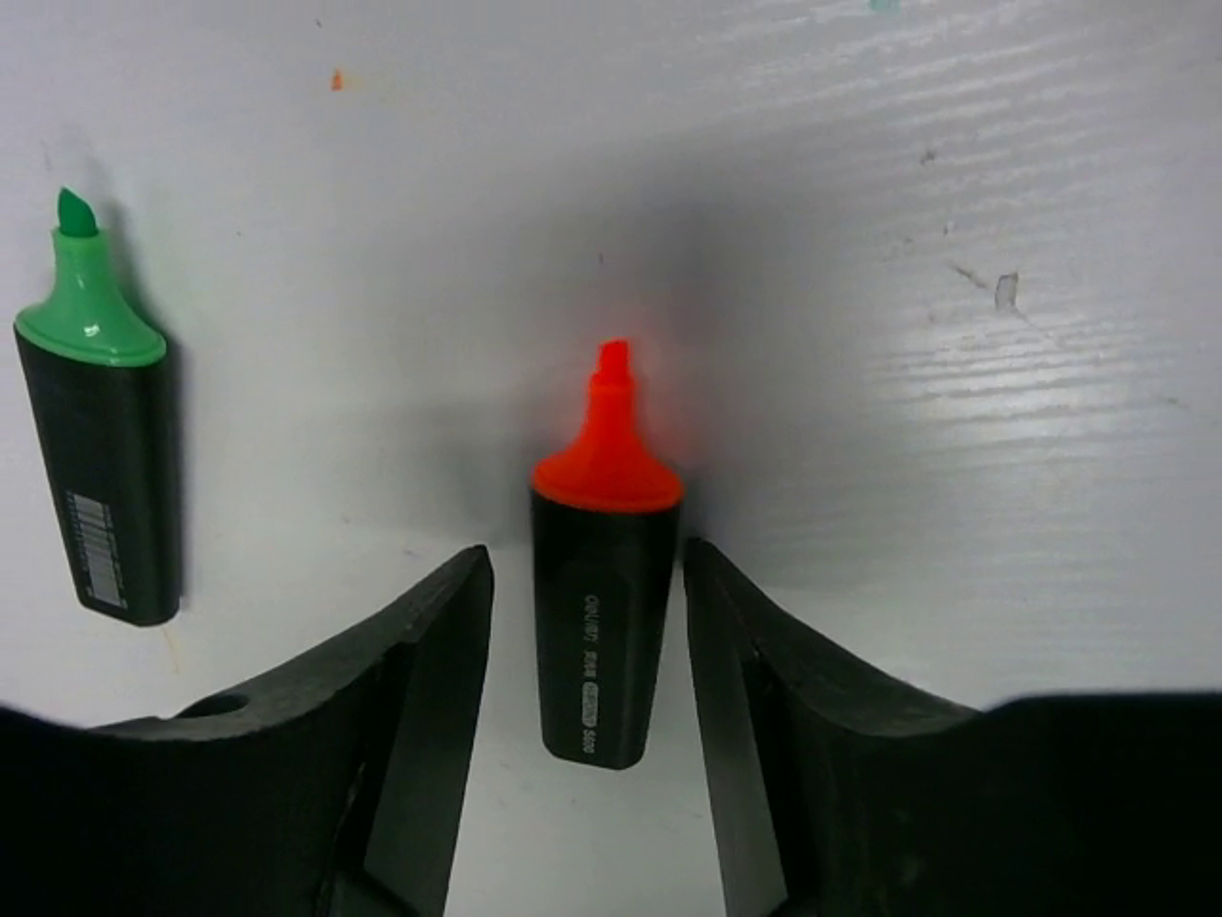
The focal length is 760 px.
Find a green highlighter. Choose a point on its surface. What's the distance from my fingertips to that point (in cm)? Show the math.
Where the fingertips would meet: pixel (588, 561), depth ≈ 14.9 cm
Green highlighter: pixel (100, 381), depth ≈ 13.8 cm
Ahead = object depth - fingertip depth = 13.8 - 14.9 = -1.1 cm
Right of the fingertips ≈ -9.0 cm
Down from the fingertips ≈ -3.5 cm
Distance = sqrt(ahead^2 + right^2 + down^2) = sqrt((-1.1)^2 + (-9.0)^2 + (-3.5)^2) = 9.7 cm
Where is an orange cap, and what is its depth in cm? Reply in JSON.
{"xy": [608, 472], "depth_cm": 13.0}
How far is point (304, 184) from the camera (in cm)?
12.7
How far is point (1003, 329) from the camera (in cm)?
11.7
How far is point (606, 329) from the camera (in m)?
0.129
